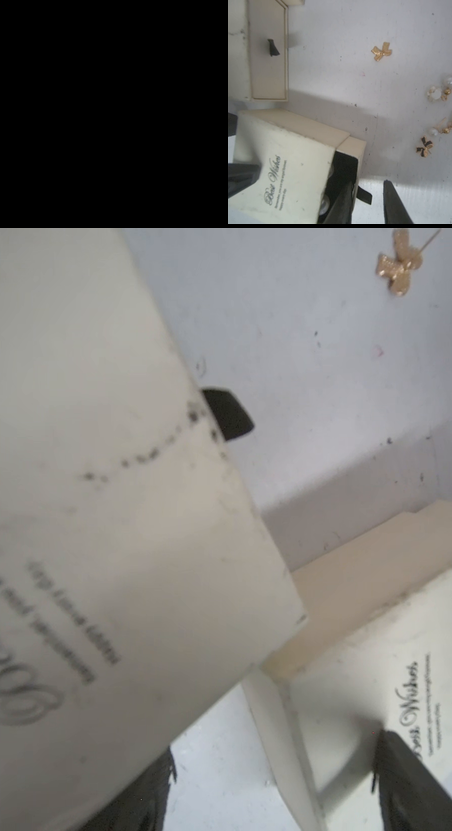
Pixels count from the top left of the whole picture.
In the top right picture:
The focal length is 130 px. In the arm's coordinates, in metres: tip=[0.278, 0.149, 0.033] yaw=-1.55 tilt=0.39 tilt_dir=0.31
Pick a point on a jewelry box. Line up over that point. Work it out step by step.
Jewelry box: at (292, 155)
Spot straight below the gripper: (364, 171)
Gap right in the image ≈ -0.048 m
Gap up in the image ≈ 0.025 m
Image right, in the arm's axes = (cos(yaw), sin(yaw)) = (cos(-1.55), sin(-1.55)) = (0.021, -1.000)
Image up, in the arm's axes = (-sin(yaw), cos(yaw)) = (1.000, 0.021)
Move = gap right × image right + gap up × image up = -0.048 × (0.021, -1.000) + 0.025 × (1.000, 0.021) = (0.024, 0.049) m
Target = tip + move = (0.278, 0.149) + (0.024, 0.049) = (0.302, 0.198) m
Distance to move = √(0.024² + 0.049²) = 0.055 m
Lined up before moving (within 0.02 m)? 0.055 ≥ 0.02, so no
